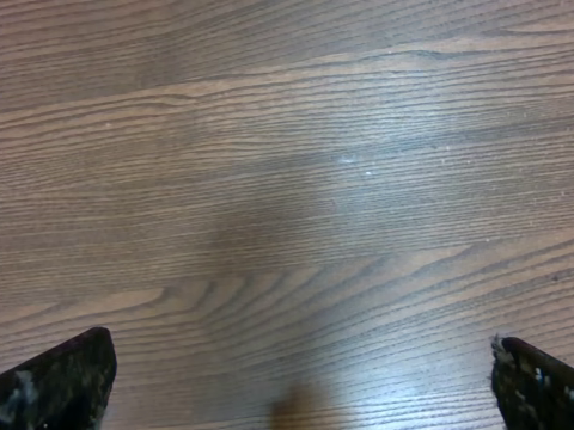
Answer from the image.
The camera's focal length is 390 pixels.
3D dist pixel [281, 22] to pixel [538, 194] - 10 inches.
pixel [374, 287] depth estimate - 12 inches.
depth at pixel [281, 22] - 12 inches.
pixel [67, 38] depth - 13 inches.
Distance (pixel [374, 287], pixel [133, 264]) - 8 inches.
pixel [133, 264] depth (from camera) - 13 inches.
